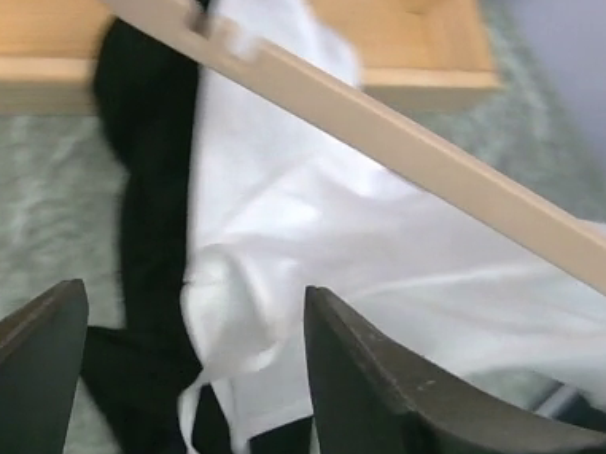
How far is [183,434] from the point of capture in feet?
1.180

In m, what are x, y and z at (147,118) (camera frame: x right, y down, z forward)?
(-0.099, -0.069, 0.386)

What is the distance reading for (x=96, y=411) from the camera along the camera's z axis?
37.2 cm

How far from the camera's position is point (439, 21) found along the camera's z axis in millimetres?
581

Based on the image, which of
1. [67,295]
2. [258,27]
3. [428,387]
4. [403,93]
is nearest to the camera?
[428,387]

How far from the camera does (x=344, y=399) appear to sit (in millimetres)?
103

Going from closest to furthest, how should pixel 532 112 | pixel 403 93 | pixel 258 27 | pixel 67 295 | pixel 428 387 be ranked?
pixel 428 387 < pixel 67 295 < pixel 258 27 < pixel 403 93 < pixel 532 112

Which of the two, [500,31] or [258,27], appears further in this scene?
[500,31]

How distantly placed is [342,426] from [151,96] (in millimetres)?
314

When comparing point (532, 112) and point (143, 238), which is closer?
point (143, 238)

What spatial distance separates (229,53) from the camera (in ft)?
0.612

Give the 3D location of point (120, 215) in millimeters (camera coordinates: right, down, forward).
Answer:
(-122, -7, 403)

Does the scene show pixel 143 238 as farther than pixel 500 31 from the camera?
No

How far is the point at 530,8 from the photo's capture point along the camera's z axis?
2.214ft

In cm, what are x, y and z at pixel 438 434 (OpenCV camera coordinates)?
(1.4, 2.1, 6.6)

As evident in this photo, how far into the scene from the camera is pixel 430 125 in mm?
572

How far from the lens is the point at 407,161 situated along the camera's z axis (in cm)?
19.5

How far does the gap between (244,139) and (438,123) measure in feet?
0.815

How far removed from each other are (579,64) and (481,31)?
0.547 feet

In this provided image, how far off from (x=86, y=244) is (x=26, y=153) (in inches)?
2.82

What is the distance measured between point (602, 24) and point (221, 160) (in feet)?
1.461

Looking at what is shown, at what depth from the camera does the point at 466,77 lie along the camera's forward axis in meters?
0.531

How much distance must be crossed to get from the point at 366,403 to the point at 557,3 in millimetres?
666
